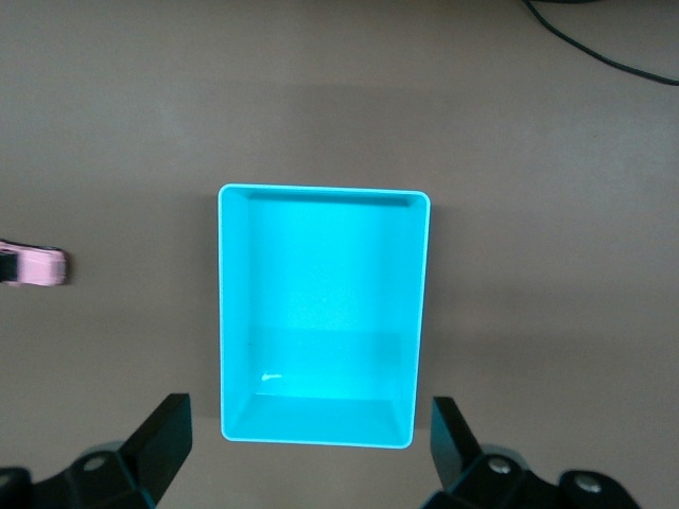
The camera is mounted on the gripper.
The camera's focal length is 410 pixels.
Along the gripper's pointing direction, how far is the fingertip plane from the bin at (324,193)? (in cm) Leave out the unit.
35.6

